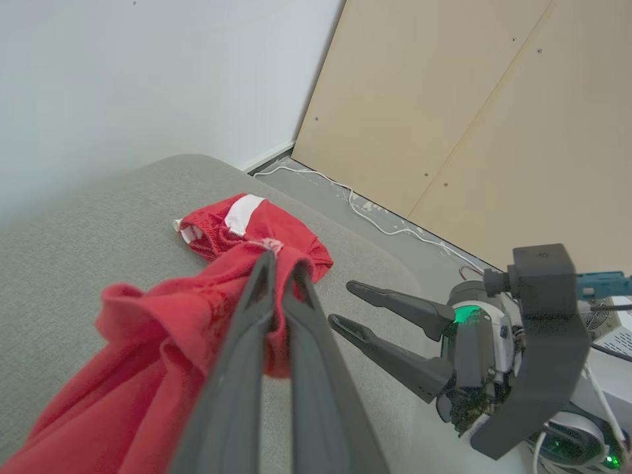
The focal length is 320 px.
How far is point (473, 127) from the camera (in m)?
1.070
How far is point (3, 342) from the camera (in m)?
0.244
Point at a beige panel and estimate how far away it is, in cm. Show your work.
Location: (478, 99)
Edge pixels: (334, 33), (479, 110)
Span in pixels = sqrt((479 - 334)^2 + (110 - 33)^2) = 164 px
Physical span: about 56.3 cm
Depth = focal length * physical span / span in pixels = 320 * 56.3 / 164 = 109.9 cm
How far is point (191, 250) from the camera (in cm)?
38.2
